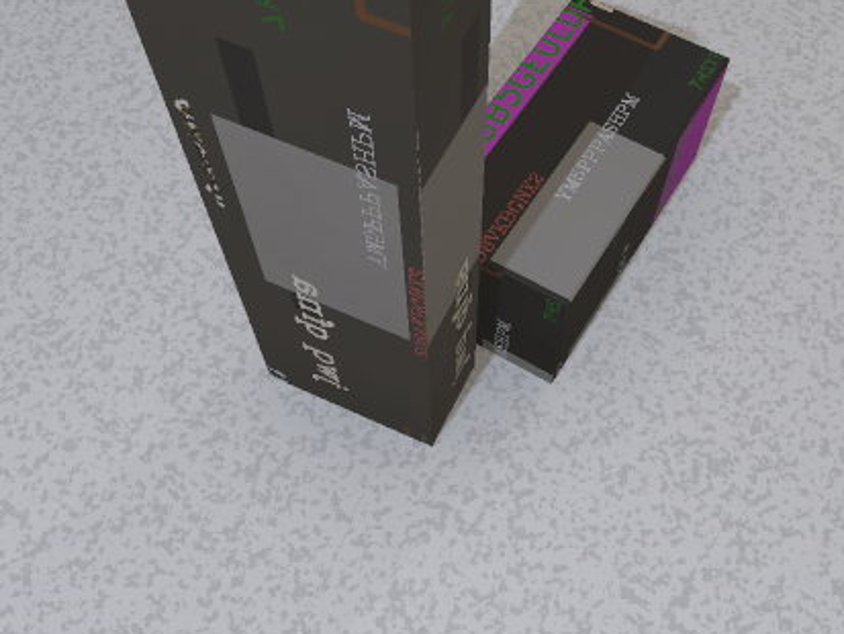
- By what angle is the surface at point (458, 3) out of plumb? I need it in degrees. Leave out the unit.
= 0
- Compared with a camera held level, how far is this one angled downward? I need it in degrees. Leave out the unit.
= 59
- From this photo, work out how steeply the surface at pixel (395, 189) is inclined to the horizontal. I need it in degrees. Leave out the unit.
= 90
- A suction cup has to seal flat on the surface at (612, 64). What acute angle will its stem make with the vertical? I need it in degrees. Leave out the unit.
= 0
